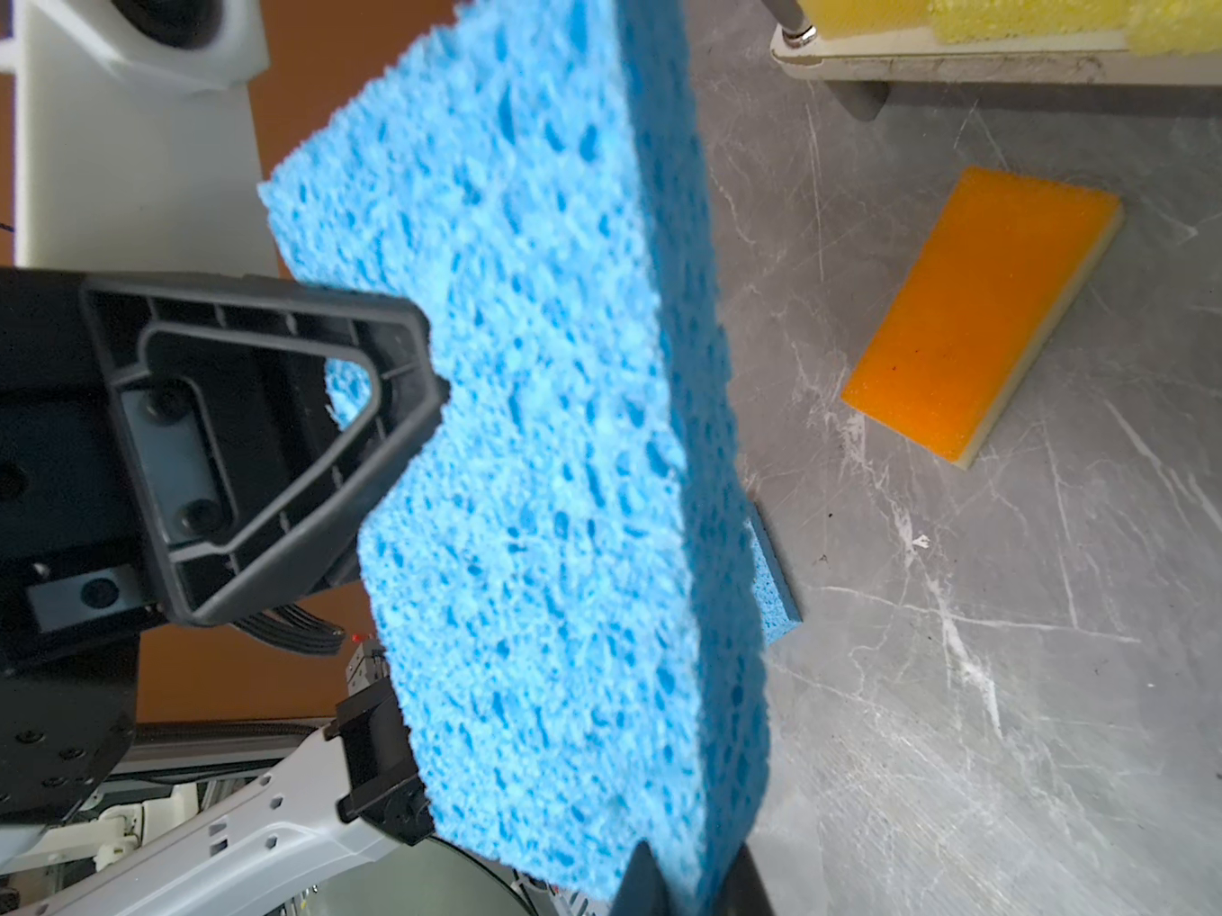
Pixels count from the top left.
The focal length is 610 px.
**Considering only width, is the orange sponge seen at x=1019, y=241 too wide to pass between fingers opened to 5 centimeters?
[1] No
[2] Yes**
[2]

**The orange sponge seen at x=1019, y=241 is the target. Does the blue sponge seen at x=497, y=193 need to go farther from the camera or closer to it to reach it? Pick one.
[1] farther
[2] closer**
[1]

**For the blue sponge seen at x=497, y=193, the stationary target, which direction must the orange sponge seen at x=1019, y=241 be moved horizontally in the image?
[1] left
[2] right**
[1]

